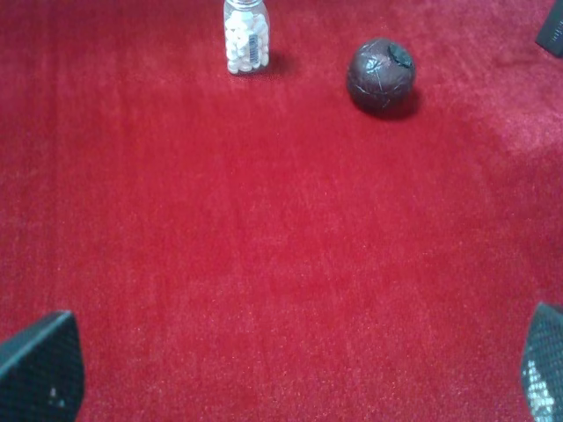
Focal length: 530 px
(1) Can you tell me how I should move the hand, sideways, vertically and forward or back, to get to the bottle? Measure in inches. Count right and up and forward as positive.
Solution: (-1.4, +1.9, +15.2)
